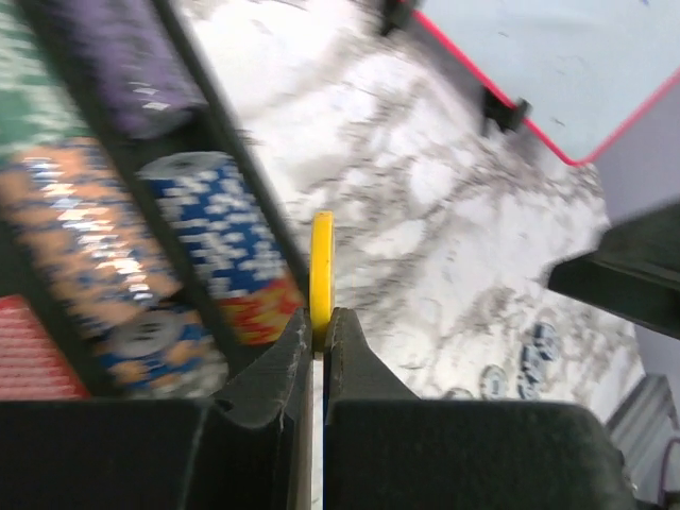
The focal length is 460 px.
i need the depth for the point at (x=220, y=381)
Answer:
It's about 19.7 cm away.
From the camera, how far is the point at (x=12, y=191)?
Answer:
Depth: 15.9 cm.
I need to know: is the point at (x=139, y=88) nearer the camera than the point at (x=490, y=37) is? Reply YES or NO.
Answer:
YES
Pick the farther one: the point at (x=475, y=260) or the point at (x=54, y=46).
Answer:
The point at (x=475, y=260), it's more distant.
Q: distance between the point at (x=220, y=381) and the point at (x=165, y=84)?
Answer:
Around 12.7 cm.
What's the depth of the point at (x=165, y=84) in this frame?
Answer:
Roughly 19.2 cm from the viewpoint.
What's the length of the vector from the point at (x=54, y=46) to the point at (x=490, y=37)?
Answer:
~34.9 cm
